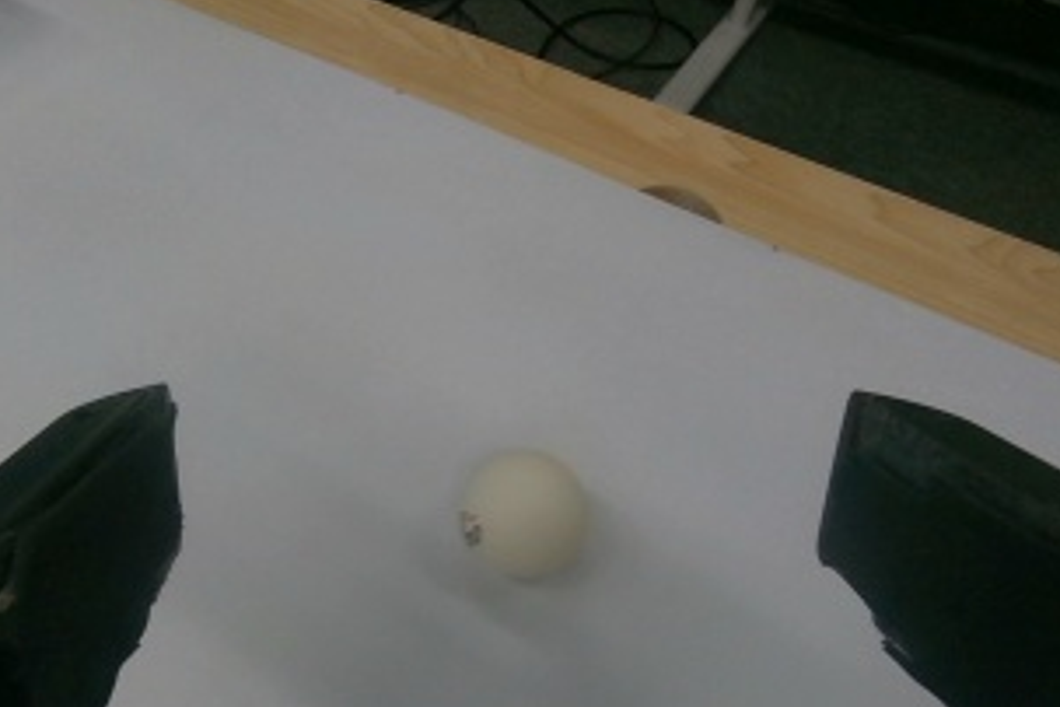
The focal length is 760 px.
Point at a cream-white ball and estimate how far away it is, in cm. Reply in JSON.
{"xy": [523, 512], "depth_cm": 22.8}
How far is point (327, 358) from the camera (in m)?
0.301
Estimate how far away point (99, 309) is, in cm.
31.0
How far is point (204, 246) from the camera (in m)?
0.332
